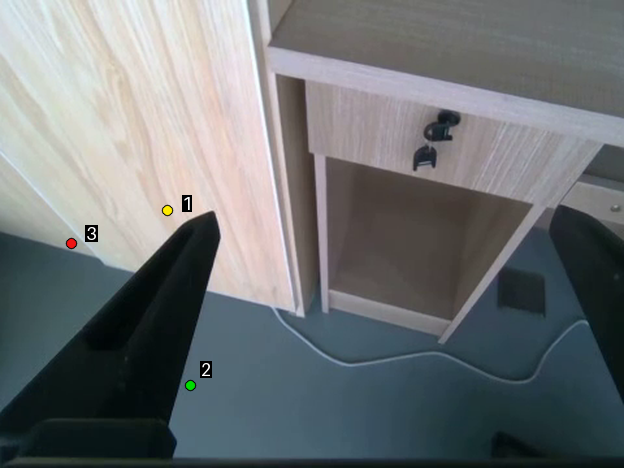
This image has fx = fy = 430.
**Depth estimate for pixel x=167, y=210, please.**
The distance between the lens and pixel x=167, y=210 is 684mm.

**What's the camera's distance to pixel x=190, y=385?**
The z-distance from the camera to pixel x=190, y=385 is 958mm.

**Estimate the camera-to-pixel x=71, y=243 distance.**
The camera is separated from pixel x=71, y=243 by 1008mm.

